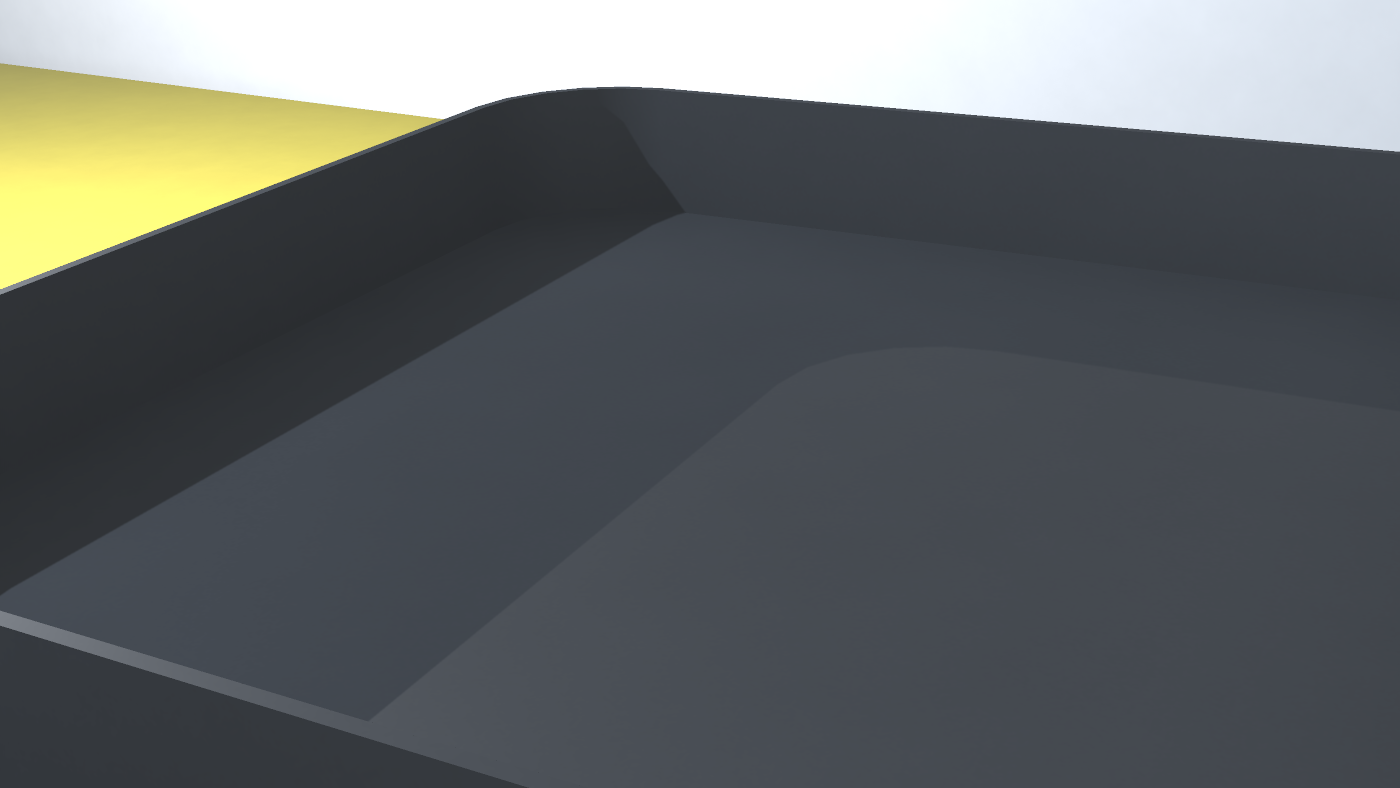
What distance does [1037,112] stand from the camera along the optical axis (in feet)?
8.005

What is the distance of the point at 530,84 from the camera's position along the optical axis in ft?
9.535

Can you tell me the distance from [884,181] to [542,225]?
0.077 metres

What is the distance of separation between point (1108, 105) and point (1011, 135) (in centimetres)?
213.7

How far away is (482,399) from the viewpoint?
0.284 m

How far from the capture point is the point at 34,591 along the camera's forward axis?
22.7 centimetres

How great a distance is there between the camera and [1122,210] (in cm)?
33.2

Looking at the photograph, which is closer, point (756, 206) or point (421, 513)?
point (421, 513)

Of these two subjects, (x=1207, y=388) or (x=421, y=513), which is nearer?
(x=421, y=513)

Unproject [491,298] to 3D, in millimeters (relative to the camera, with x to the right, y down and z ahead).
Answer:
(-41, -19, 331)

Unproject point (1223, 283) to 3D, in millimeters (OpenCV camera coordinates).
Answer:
(101, -21, 325)

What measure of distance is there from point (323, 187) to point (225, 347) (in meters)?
0.038

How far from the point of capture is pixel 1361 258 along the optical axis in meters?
0.314

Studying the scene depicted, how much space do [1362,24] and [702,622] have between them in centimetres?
218.9

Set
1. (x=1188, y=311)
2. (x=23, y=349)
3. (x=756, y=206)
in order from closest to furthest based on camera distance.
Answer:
1. (x=23, y=349)
2. (x=1188, y=311)
3. (x=756, y=206)

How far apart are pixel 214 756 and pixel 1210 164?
231 millimetres

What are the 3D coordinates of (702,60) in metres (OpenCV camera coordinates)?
(0.004, -0.535, 2.707)

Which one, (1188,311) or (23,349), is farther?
(1188,311)

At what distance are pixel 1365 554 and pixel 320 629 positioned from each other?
0.452 ft

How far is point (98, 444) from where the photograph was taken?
0.271m

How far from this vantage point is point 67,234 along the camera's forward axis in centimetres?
244.9

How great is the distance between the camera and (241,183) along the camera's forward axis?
2677mm

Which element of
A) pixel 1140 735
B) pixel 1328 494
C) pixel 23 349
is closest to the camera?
pixel 1140 735
